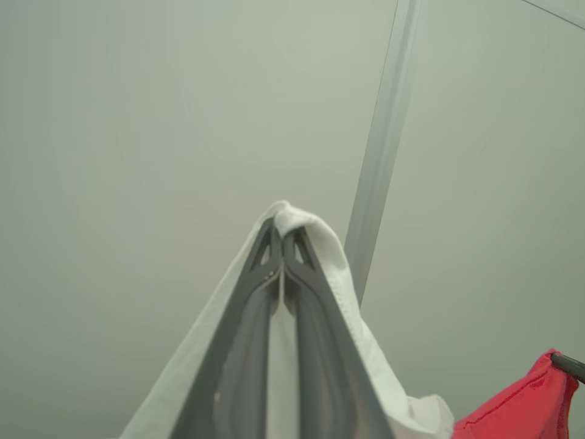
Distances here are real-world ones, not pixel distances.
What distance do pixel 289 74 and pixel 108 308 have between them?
51.1 cm

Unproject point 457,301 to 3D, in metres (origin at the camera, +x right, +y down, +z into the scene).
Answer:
(0.414, 0.206, 0.776)

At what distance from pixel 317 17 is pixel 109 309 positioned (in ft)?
2.04

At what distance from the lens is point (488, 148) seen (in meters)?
0.69

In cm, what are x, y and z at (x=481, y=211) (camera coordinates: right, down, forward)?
(45.0, -2.0, 73.2)

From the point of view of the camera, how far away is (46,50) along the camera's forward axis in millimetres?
368

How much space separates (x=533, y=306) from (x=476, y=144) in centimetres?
53.5

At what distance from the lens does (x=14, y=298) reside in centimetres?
42.5

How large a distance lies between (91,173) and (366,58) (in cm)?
52.2

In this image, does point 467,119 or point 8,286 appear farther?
point 467,119

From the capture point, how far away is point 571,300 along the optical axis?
92.7 cm

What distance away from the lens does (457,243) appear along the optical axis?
28.83 inches

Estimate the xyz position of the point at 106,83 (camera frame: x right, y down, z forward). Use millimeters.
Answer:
(-277, -204, 416)

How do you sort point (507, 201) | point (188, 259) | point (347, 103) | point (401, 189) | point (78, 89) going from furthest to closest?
point (507, 201), point (401, 189), point (347, 103), point (188, 259), point (78, 89)

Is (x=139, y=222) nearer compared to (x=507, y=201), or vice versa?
(x=139, y=222)

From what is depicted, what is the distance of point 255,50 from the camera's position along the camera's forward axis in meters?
0.49

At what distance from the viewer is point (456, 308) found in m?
0.78

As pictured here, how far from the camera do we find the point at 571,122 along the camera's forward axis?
760mm

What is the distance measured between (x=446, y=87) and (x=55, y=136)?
71.6 cm

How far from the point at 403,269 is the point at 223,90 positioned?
1.774 feet

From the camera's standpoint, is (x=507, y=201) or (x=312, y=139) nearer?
(x=312, y=139)

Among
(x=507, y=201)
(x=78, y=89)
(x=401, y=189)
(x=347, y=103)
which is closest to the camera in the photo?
(x=78, y=89)

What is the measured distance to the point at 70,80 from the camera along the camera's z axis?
0.39 meters
